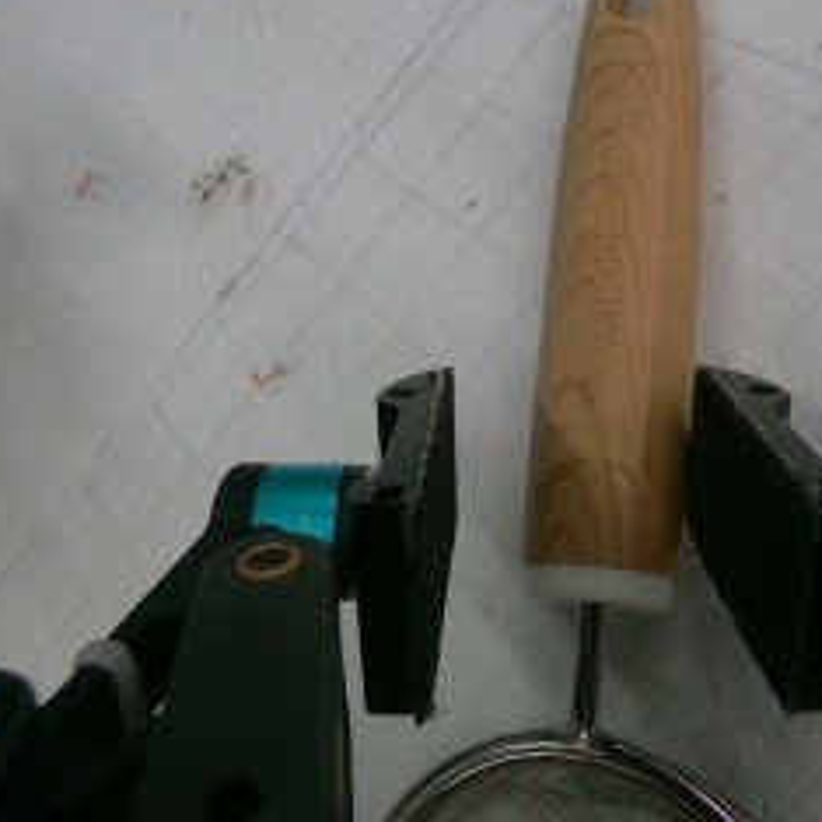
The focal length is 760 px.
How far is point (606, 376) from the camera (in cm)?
10.6
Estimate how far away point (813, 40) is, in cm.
13.0
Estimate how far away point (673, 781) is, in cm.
10.0
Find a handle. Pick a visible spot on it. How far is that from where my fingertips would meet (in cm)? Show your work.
Where the fingertips would meet: pixel (556, 445), depth ≈ 11.2 cm
Handle: pixel (613, 411), depth ≈ 10.4 cm
Forward = object depth - fingertip depth = 10.4 - 11.2 = -0.8 cm
Right of the fingertips ≈ 0.7 cm
Down from the fingertips ≈ -0.5 cm
Straight-line distance = sqrt(forward^2 + right^2 + down^2) = sqrt((-0.8)^2 + 0.7^2 + (-0.5)^2) = 1.2 cm
